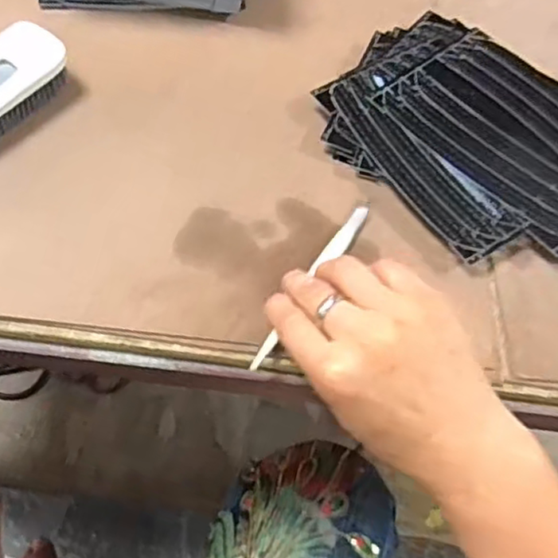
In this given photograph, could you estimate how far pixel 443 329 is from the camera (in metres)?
0.32

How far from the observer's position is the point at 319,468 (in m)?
0.60

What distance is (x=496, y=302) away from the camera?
1.368ft

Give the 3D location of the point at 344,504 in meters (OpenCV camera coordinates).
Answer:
(0.051, 0.194, 0.572)

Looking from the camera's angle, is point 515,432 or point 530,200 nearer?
point 515,432

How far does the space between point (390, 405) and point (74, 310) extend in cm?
17.7

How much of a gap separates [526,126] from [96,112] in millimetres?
296

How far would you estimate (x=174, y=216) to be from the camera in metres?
0.40

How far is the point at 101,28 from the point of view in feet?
1.52

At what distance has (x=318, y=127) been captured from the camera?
0.45 meters

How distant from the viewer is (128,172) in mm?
408

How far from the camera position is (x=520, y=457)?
0.32m

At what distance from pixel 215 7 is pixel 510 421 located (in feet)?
1.15

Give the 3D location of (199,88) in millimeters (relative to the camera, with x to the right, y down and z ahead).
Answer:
(-61, -142, 460)

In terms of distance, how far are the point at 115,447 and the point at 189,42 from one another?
54.4cm

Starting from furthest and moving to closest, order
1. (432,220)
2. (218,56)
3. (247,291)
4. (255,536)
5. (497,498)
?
(255,536) > (218,56) > (432,220) > (247,291) > (497,498)

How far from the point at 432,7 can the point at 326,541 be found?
44.1cm

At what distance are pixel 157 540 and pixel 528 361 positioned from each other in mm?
799

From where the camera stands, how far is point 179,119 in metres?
0.44

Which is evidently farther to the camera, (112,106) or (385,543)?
(385,543)

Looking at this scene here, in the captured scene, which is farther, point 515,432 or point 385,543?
point 385,543

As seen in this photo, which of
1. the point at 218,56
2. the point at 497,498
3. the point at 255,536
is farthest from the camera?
the point at 255,536

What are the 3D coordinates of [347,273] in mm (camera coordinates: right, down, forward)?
(32, -3, 335)
